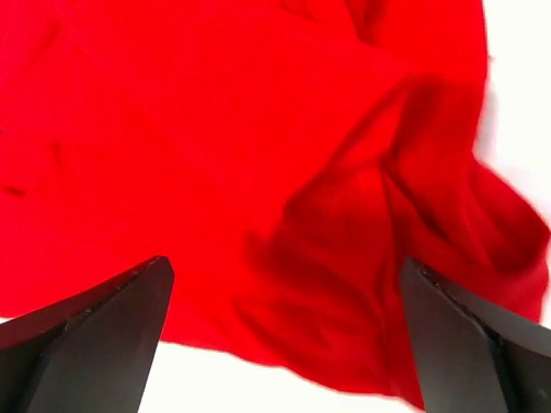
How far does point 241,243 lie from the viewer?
0.201 meters

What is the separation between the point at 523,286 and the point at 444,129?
67 millimetres

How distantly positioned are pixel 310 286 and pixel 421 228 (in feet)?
0.195

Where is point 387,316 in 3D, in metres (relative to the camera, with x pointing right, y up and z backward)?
(0.050, -0.049, -0.186)

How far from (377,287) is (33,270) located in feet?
0.655

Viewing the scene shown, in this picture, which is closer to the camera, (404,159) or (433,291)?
(433,291)

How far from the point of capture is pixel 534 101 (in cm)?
14.5

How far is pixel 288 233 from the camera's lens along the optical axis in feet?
0.619

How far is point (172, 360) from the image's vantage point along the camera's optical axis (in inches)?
9.92

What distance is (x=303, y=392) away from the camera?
0.750 ft

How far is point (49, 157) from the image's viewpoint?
220 millimetres

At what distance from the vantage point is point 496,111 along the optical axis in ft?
0.492

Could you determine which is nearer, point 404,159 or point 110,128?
point 404,159

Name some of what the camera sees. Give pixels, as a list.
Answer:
- cloth (227,114)

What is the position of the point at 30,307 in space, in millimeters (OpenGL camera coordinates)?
(-151, -62, -272)

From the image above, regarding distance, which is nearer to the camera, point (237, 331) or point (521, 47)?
point (521, 47)

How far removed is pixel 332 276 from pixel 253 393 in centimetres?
9.7

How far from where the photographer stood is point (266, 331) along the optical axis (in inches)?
8.44
